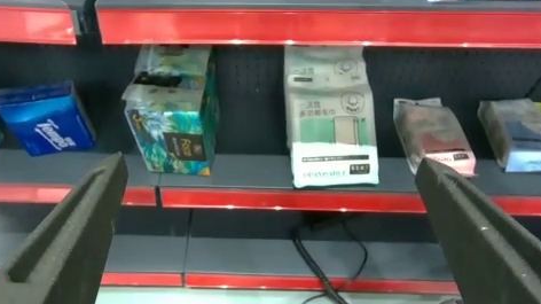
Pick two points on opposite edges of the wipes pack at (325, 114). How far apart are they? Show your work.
Real size ~ 17.7 cm
Endpoints: (286, 117), (373, 112)
Size in the image = sqrt((373 - 286)**2 + (117 - 112)**2) = 87 px
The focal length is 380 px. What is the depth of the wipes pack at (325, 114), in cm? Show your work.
Distance from the camera = focal length * real size / size in the image = 380 * 17.7 / 87 = 77.3 cm
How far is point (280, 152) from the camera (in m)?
0.832
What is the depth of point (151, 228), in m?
1.135
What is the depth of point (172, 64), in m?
0.709
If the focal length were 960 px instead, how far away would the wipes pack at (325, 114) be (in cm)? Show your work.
Distance from the camera = focal length * real size / size in the image = 960 * 17.7 / 87 = 195.3 cm
